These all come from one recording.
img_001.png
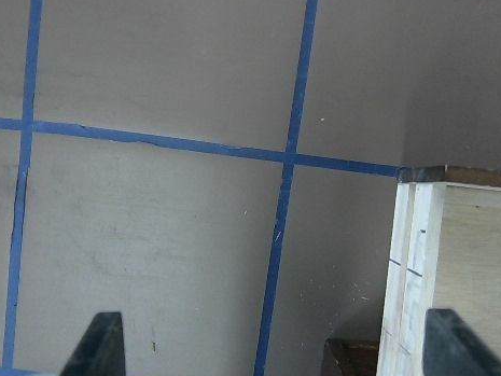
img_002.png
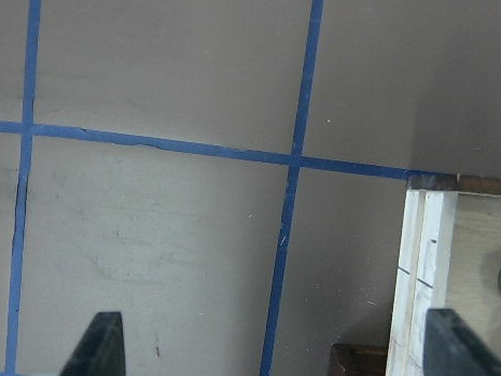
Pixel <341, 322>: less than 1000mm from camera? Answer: yep
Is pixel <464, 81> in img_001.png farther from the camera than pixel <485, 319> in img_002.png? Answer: yep
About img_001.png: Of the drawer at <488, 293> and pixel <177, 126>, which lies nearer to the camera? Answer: the drawer at <488, 293>
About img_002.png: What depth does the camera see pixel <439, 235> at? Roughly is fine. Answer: 291mm
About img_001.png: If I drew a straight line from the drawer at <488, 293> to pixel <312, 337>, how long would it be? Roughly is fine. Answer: 184mm
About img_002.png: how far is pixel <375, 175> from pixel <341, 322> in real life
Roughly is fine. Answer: 138mm
